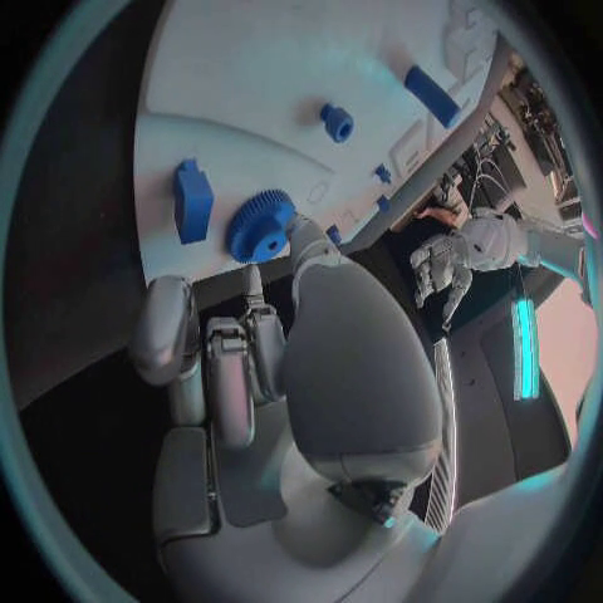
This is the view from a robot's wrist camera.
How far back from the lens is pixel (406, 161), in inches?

6.9 inches.

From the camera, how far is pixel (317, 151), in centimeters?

9.7 centimeters.

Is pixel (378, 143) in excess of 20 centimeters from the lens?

No.

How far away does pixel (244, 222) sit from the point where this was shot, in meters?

0.103 meters.

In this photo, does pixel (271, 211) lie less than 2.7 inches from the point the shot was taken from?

No.

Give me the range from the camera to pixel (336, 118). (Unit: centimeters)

6.1 centimeters.

